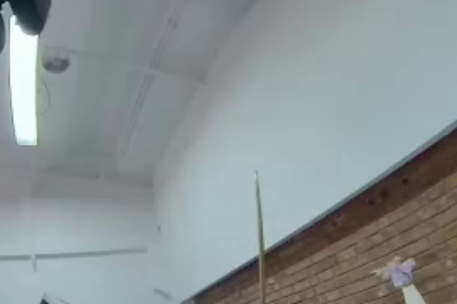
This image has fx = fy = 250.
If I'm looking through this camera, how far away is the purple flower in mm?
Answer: 915
